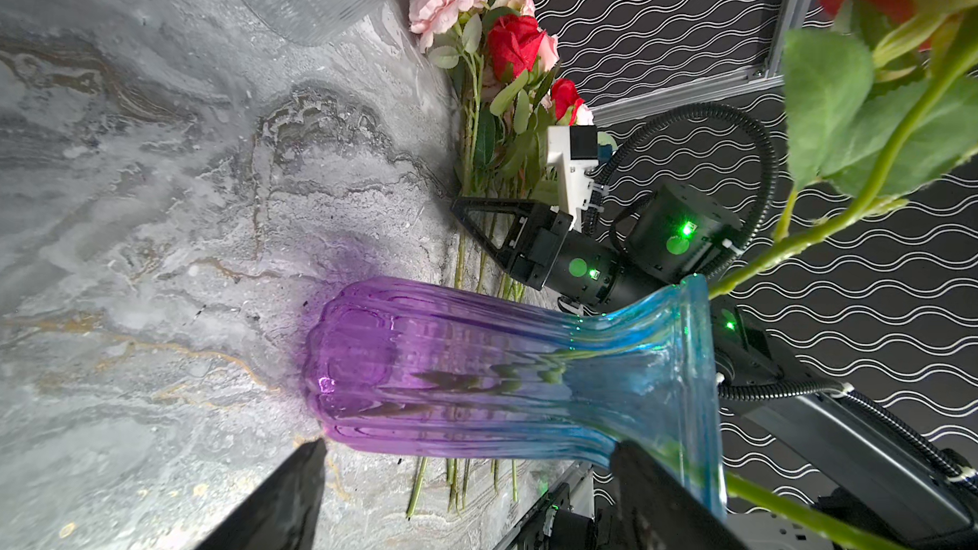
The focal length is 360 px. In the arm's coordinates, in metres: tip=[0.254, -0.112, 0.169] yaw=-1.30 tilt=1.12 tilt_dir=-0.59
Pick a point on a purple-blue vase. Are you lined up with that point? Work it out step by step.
Purple-blue vase: at (400, 401)
Going straight down, the gripper lands at: (188, 386)
Offset right in the image ≈ 0.069 m
Offset up in the image ≈ -0.011 m
Image right, in the arm's axes = (cos(yaw), sin(yaw)) = (cos(-1.30), sin(-1.30)) = (0.267, -0.964)
Image up, in the arm's axes = (-sin(yaw), cos(yaw)) = (0.964, 0.267)
Move = offset right × image right + offset up × image up = 0.069 × (0.267, -0.964) + (-0.011) × (0.964, 0.267) = (0.008, -0.069) m
Target = tip + move = (0.254, -0.112) + (0.008, -0.069) = (0.262, -0.181) m
Length of the move = √(0.008² + (-0.069)²) = 0.069 m
Lined up (within 0.02 m)? 0.069 ≥ 0.02, so no
